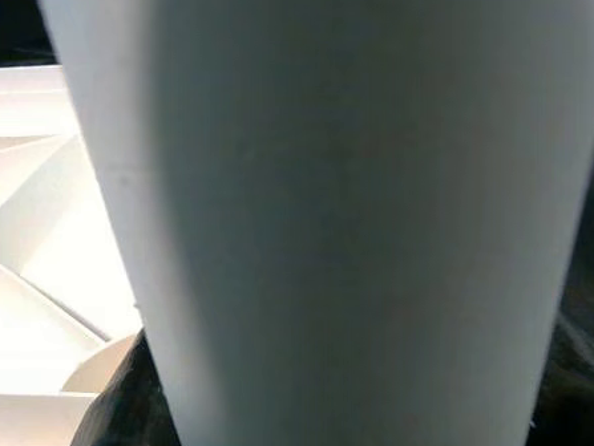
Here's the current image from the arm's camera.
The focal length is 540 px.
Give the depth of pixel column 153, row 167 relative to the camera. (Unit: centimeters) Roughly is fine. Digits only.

5

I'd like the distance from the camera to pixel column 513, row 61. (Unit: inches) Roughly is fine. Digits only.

2

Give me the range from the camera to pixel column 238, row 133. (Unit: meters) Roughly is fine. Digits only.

0.05

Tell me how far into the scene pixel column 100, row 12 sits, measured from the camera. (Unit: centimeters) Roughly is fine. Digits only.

5

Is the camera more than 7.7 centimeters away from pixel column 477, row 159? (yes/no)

no

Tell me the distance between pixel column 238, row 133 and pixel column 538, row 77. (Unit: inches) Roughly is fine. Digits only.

1

